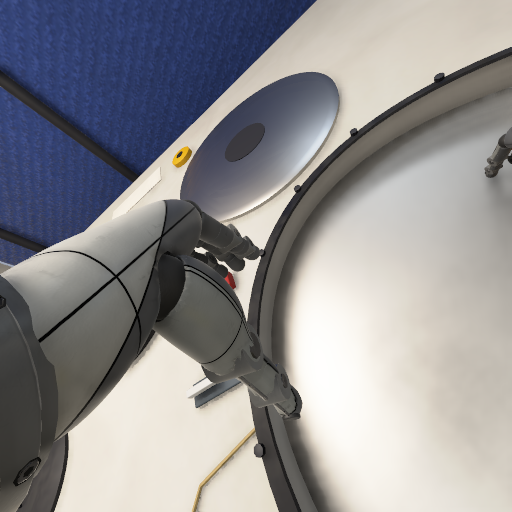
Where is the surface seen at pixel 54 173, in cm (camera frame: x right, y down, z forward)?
(-138.6, -56.8, 166.0)

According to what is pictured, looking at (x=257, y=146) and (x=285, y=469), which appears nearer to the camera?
(x=285, y=469)

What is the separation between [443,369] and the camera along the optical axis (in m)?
0.33

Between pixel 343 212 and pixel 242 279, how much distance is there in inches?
11.72

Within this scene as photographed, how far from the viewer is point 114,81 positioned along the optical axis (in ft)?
4.68

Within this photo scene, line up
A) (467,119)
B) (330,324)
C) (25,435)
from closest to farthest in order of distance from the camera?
1. (25,435)
2. (330,324)
3. (467,119)

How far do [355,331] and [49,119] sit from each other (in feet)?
6.32

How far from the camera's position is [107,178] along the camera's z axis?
1.78 meters

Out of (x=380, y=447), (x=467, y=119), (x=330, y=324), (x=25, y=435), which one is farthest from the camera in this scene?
(x=467, y=119)

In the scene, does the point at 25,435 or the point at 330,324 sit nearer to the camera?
the point at 25,435

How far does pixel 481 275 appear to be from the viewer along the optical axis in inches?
13.90

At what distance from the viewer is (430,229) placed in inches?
16.55

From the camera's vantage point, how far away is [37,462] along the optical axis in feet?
0.14

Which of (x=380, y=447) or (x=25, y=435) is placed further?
(x=380, y=447)

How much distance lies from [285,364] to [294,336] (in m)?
0.05

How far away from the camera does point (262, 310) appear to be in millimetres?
482

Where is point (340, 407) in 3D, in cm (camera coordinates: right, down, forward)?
(13.2, 23.6, 37.6)

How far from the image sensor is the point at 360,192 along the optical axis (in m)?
0.54

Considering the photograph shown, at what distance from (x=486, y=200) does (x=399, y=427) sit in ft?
1.23

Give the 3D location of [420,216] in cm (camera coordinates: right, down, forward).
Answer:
(30.0, -7.2, 44.0)

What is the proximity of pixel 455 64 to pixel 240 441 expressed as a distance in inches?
37.38

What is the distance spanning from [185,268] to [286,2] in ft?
6.59

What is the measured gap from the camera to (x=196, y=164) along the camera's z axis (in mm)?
1093
